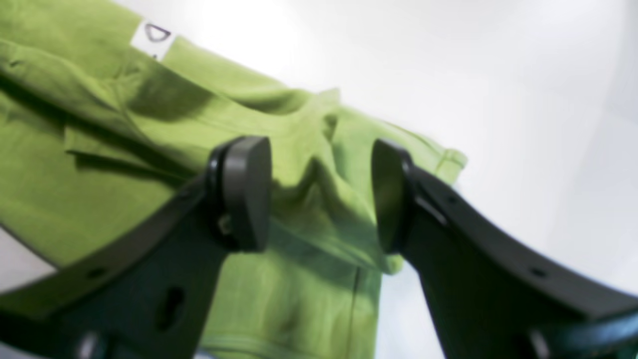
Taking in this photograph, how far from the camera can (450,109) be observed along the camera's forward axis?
0.214 m

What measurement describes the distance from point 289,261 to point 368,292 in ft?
0.171

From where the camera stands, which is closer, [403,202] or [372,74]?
[403,202]

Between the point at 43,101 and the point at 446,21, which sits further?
the point at 446,21

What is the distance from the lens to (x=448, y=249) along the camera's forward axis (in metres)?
0.069

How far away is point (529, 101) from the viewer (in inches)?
8.96

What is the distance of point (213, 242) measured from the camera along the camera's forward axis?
85mm

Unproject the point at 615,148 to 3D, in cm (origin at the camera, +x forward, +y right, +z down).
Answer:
(23.8, 26.3, -2.8)

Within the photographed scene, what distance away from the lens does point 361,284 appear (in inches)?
6.51

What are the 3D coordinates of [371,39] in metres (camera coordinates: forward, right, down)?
(0.208, 0.039, -0.107)

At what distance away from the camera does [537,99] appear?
229 mm

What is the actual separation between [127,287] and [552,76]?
0.320 meters

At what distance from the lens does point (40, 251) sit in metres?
0.155

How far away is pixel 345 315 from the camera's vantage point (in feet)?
0.539

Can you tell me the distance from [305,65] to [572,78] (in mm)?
237

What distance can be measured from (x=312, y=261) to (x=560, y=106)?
0.819 feet
